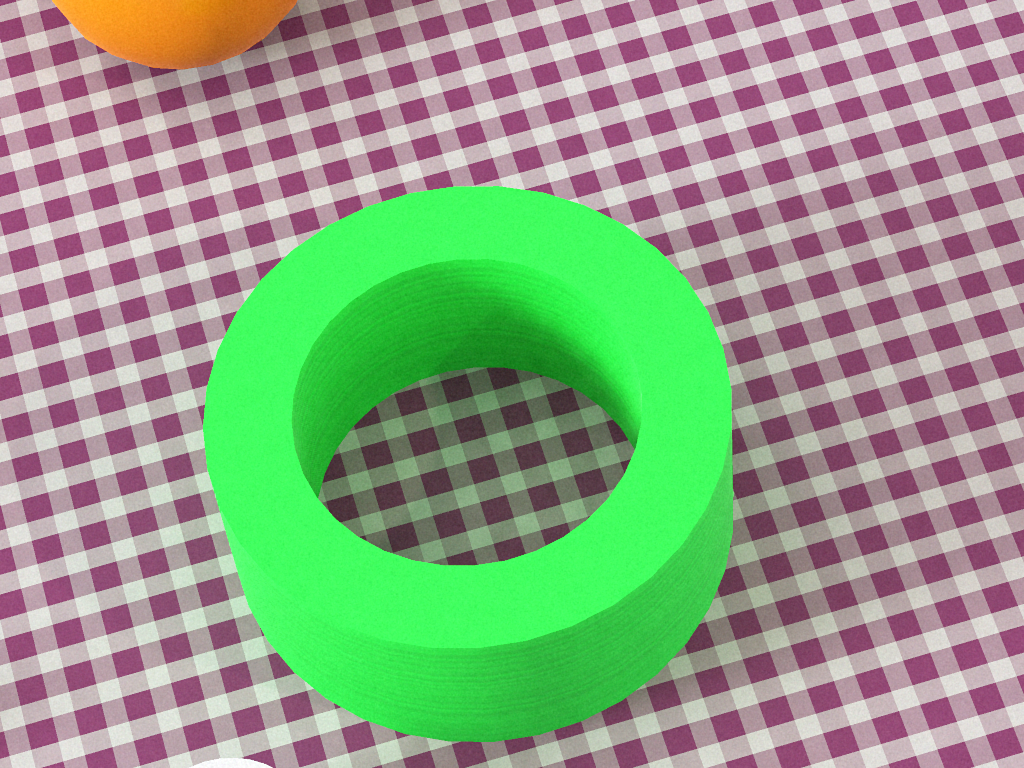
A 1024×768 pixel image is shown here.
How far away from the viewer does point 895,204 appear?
83.2 centimetres

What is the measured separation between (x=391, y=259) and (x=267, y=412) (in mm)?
46

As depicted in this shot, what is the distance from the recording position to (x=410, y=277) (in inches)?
30.63

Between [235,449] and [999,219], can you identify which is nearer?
[235,449]

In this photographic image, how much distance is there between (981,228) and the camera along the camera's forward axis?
2.715 ft

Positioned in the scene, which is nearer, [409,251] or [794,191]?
[409,251]

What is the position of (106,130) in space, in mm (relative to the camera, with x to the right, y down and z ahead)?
(-99, -62, 857)

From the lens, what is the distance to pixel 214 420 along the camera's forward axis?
75.9cm

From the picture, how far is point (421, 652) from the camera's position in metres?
0.732

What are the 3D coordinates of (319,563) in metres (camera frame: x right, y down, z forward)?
(-0.041, 0.038, 0.741)

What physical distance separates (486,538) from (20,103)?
0.556 ft

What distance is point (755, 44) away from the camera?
858mm

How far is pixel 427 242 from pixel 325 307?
1.08 inches

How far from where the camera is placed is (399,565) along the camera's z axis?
0.739m

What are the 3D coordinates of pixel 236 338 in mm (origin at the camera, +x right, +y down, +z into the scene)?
(-60, -10, 769)

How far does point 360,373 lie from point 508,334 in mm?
35

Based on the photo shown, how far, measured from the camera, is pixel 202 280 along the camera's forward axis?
2.737 feet

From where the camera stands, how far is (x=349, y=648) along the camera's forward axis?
2.436 feet

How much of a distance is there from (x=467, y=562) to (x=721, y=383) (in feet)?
0.254

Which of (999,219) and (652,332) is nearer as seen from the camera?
(652,332)

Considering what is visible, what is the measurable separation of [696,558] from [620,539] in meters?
0.022
